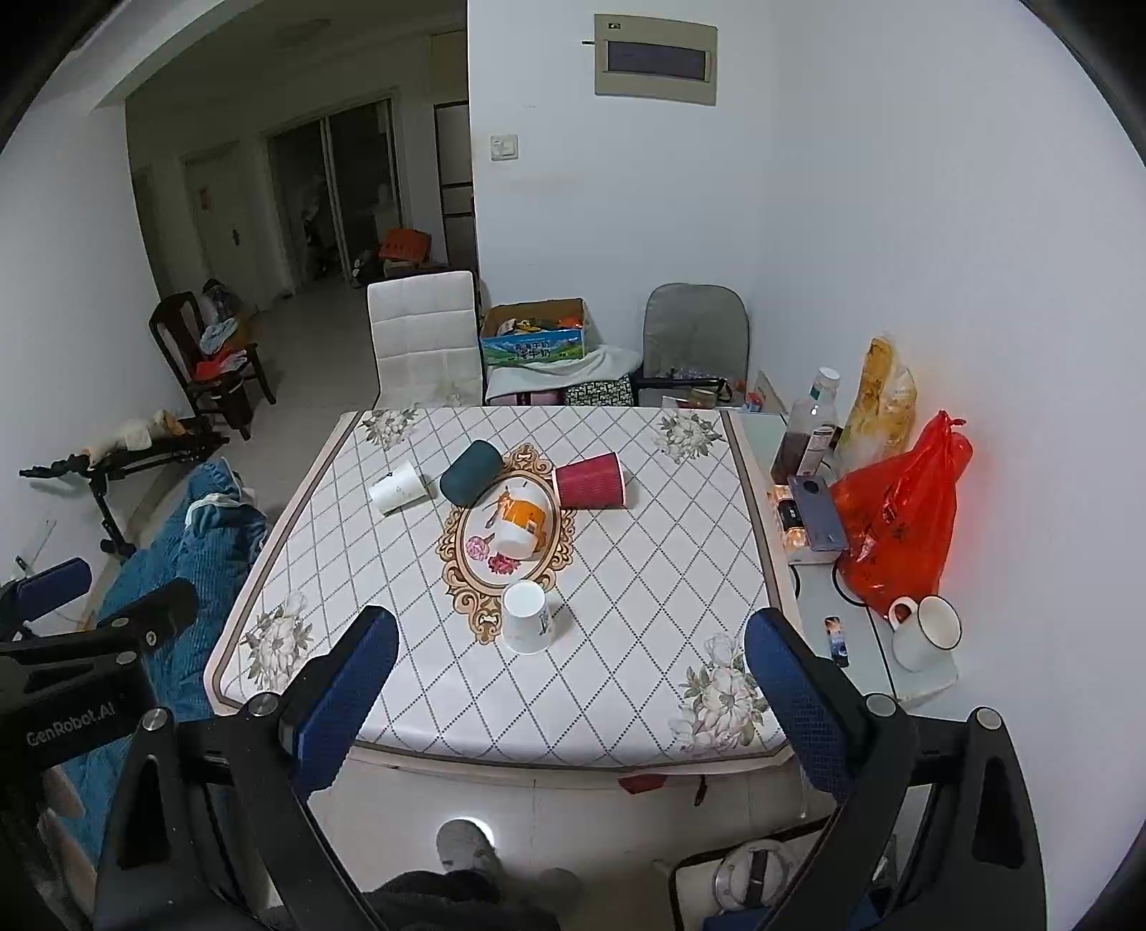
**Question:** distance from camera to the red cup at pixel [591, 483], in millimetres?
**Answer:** 704 mm

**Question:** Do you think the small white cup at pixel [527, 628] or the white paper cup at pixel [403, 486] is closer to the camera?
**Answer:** The small white cup

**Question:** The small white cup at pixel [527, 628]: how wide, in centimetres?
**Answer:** 5.8 cm

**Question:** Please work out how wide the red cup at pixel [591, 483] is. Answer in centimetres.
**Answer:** 11.1 cm

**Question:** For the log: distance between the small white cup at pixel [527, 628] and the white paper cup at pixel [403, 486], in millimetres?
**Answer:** 349 mm

